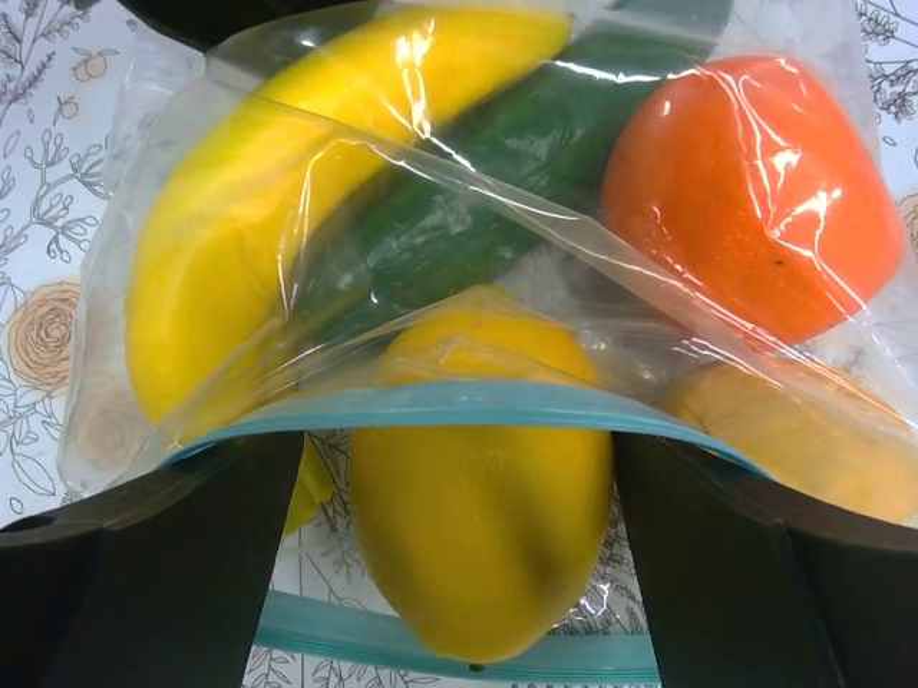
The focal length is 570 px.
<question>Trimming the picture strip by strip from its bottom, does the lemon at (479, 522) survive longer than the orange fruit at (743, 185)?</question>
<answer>No</answer>
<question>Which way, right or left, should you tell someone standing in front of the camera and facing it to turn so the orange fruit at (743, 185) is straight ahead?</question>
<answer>Left</answer>
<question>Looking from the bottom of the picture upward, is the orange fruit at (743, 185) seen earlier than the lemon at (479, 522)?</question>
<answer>No</answer>
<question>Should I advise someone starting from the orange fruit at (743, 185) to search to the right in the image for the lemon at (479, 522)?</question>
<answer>No</answer>
